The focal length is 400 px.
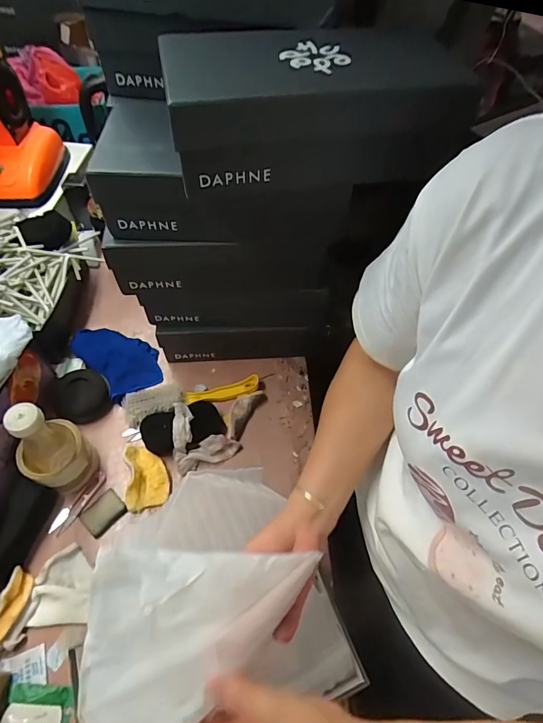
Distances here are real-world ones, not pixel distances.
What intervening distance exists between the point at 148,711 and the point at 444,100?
0.637m

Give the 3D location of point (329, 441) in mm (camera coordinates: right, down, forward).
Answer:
(65, 90, 450)

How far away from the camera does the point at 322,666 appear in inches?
17.00

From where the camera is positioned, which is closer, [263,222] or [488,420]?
[488,420]

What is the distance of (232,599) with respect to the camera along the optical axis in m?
0.368

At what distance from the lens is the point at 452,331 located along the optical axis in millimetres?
263

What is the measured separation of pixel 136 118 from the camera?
1.723 feet

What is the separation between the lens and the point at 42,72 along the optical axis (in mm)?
884

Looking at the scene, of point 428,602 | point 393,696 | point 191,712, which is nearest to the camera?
point 191,712

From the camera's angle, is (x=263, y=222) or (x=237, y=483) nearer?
(x=263, y=222)

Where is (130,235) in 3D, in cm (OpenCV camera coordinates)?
(-17.8, -15.9, 50.4)

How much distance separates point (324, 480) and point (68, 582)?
38.4 cm

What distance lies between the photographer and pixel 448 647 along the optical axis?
1.332 ft

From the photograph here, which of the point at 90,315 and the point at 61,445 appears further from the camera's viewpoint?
the point at 90,315

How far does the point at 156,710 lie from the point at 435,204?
0.460 meters

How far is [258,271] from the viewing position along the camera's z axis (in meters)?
0.552

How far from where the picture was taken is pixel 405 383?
314 mm

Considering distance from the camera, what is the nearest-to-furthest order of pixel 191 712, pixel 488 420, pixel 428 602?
pixel 488 420, pixel 191 712, pixel 428 602

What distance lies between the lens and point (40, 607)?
52.2cm

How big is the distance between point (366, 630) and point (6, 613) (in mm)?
591

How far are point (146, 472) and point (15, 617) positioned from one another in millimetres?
230

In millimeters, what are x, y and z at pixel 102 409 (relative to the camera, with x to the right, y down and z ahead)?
(-283, 81, 670)

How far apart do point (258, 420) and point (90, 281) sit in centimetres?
43.8
